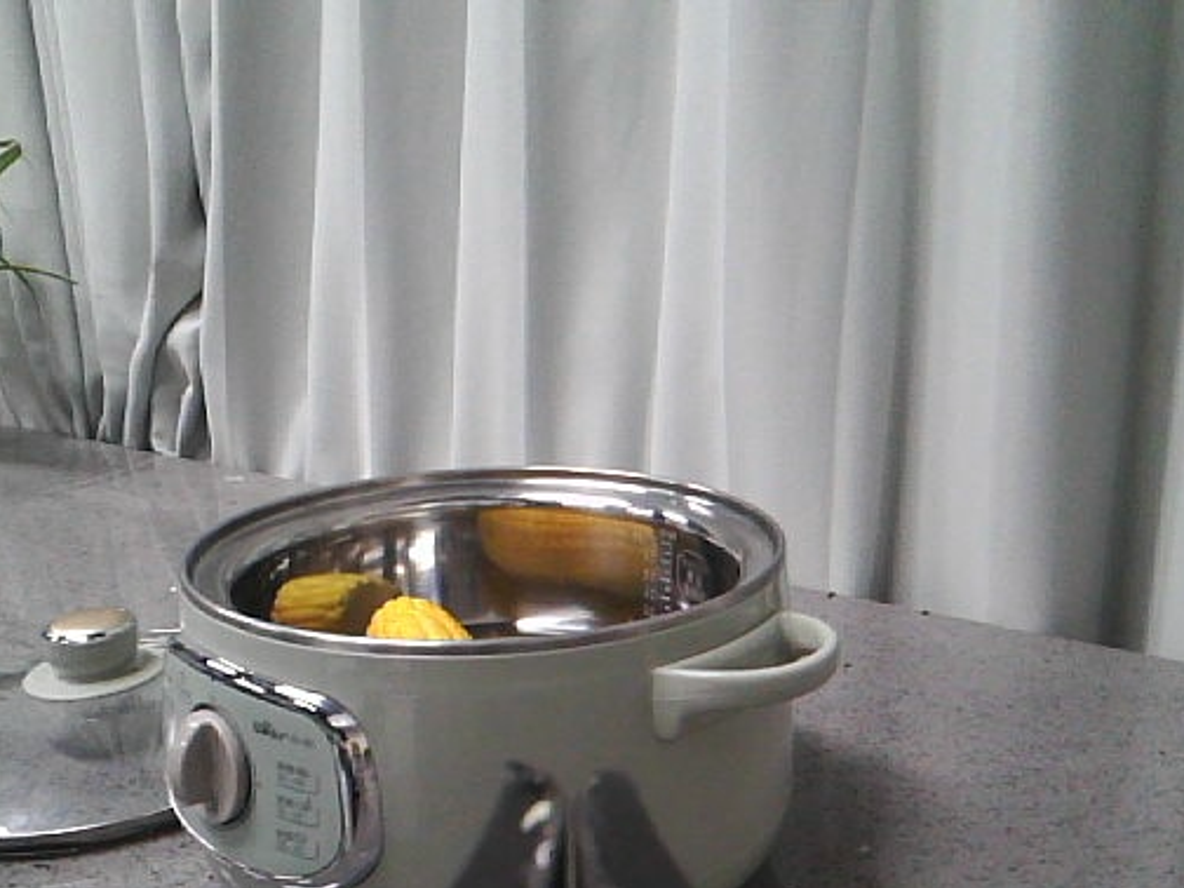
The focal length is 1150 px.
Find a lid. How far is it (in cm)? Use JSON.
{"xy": [5, 762], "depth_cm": 55.9}
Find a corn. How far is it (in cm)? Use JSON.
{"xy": [330, 600], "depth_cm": 51.2}
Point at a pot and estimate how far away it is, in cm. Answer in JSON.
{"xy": [637, 647], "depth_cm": 35.2}
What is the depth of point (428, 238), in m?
0.962
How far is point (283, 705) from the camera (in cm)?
36.0
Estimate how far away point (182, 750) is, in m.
0.394
